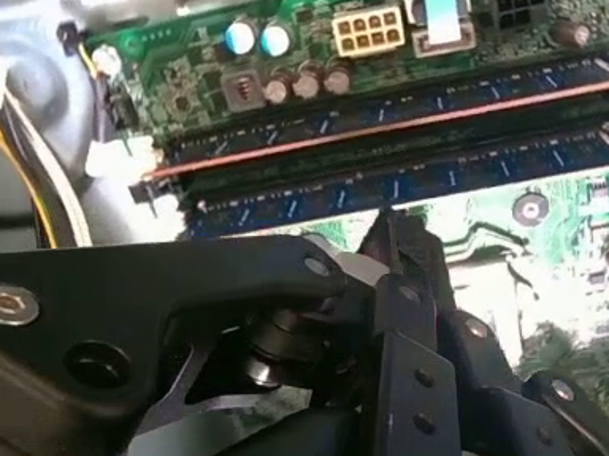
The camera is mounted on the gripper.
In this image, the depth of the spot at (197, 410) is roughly 9.8cm.
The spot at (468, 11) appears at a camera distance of 17.5cm.
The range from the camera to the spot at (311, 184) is 19.5cm.
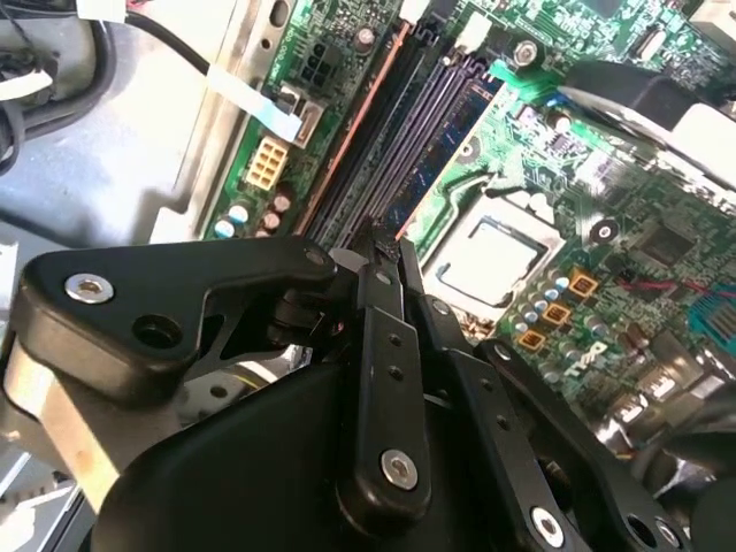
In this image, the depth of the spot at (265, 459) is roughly 6.3cm.
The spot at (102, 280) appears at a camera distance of 7.3cm.
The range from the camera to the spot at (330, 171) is 17.8cm.
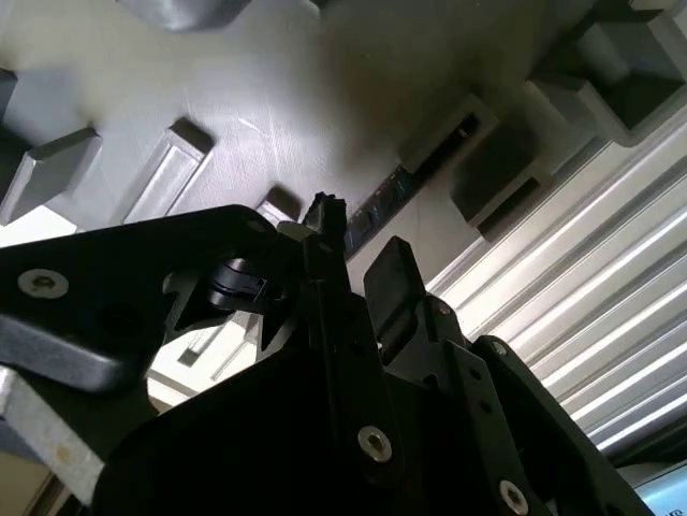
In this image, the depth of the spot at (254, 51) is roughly 15.9cm.
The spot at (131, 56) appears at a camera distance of 16.0cm.
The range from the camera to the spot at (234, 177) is 18.4cm.
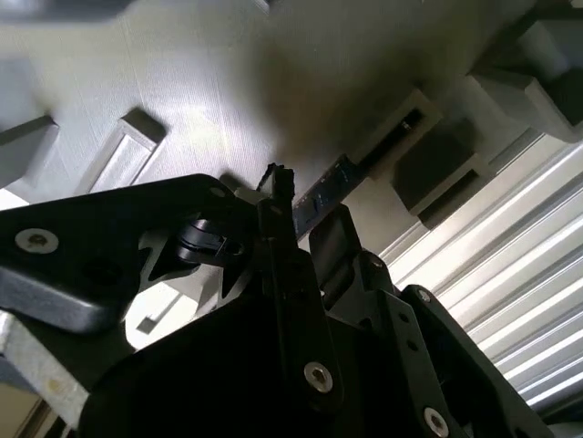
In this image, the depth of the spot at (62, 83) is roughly 14.6cm.
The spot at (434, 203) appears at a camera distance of 15.4cm.
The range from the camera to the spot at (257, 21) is 13.5cm.
